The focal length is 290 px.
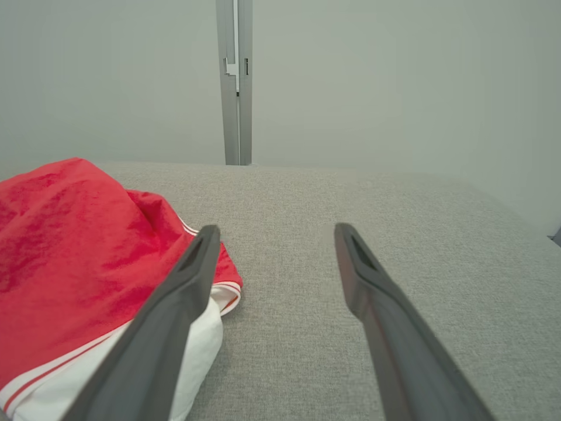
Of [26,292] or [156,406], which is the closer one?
[156,406]

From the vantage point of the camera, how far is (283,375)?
191 millimetres

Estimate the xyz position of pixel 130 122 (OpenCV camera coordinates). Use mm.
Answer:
(-366, -214, 674)

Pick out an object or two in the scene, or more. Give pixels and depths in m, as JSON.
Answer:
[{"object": "garment", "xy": [9, 262], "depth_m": 0.211}]

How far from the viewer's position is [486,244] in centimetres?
32.9

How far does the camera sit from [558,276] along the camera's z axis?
0.981ft

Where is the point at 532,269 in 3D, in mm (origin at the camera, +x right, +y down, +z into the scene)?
(260, 61, 303)

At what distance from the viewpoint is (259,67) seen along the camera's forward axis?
0.620 metres

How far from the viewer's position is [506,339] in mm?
229

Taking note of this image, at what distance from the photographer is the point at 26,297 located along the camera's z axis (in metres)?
0.206

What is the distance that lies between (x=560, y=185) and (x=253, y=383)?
3.318 feet

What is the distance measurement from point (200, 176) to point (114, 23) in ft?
1.431

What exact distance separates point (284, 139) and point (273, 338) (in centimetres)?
56.7

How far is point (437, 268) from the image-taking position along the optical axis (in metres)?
0.288

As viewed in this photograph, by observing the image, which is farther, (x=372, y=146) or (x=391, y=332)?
(x=372, y=146)

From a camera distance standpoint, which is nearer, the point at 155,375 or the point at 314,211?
the point at 155,375

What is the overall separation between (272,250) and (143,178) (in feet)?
0.764

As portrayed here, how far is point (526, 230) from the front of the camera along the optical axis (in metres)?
0.364
